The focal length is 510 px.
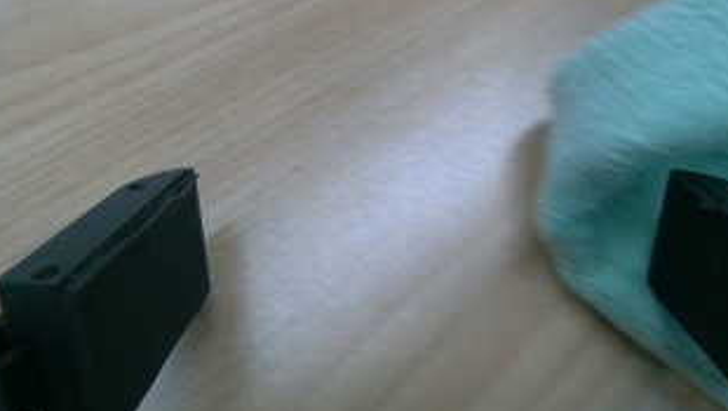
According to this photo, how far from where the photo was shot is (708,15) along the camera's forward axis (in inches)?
3.71

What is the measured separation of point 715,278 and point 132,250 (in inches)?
3.37

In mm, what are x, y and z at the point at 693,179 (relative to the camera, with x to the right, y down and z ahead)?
(55, -4, 81)

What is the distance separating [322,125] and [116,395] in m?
0.068

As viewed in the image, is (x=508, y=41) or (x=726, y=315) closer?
(x=726, y=315)

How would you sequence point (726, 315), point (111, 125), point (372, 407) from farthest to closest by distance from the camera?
point (111, 125), point (372, 407), point (726, 315)

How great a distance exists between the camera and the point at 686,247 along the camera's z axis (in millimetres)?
81

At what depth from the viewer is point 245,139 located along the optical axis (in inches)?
4.50

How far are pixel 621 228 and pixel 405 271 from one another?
0.043m

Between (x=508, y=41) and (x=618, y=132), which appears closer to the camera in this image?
(x=618, y=132)

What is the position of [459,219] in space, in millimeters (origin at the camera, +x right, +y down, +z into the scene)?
(20, 3, 108)

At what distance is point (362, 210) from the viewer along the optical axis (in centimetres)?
10.8

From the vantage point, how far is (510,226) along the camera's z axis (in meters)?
0.107

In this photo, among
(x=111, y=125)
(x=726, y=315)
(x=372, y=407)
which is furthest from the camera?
(x=111, y=125)

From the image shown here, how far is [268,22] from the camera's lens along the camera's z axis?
126 millimetres

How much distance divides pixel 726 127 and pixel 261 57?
99 mm

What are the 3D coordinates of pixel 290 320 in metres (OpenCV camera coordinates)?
(-0.014, 0.022, 0.100)

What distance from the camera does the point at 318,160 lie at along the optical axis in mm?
113

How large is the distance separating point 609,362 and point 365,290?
0.050 metres

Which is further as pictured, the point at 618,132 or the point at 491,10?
the point at 491,10

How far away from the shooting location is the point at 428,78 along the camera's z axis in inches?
4.75

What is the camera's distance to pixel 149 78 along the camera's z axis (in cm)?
12.0

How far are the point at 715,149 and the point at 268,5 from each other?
4.11 inches
